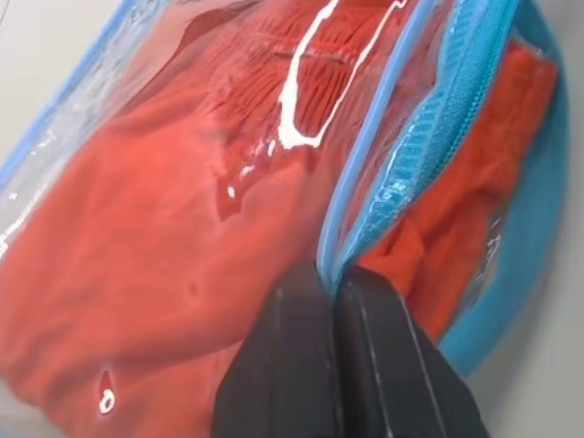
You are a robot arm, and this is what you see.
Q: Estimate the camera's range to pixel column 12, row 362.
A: 14.6cm
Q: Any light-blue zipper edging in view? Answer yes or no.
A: yes
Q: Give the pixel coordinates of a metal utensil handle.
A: No metal utensil handle in view, so I can't say.
